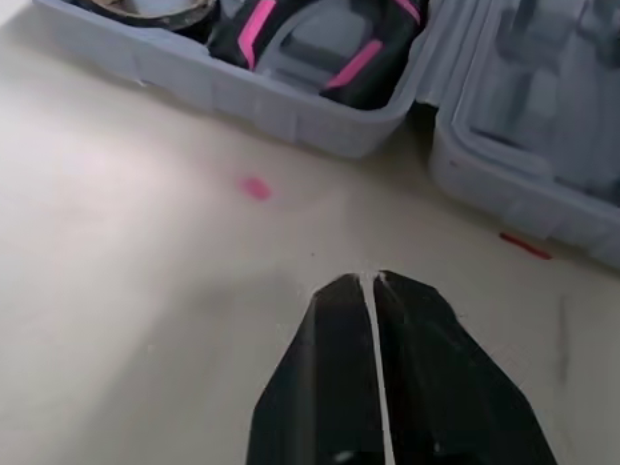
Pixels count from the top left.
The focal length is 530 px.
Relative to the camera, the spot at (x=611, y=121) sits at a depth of 17.5 centimeters.
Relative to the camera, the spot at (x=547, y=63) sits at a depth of 19.0 centimeters.
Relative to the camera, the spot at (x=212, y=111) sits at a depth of 15.8 centimeters.
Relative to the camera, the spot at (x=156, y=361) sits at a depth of 11.4 centimeters.
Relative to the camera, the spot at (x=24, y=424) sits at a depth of 10.2 centimeters.
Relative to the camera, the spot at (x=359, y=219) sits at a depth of 14.4 centimeters.
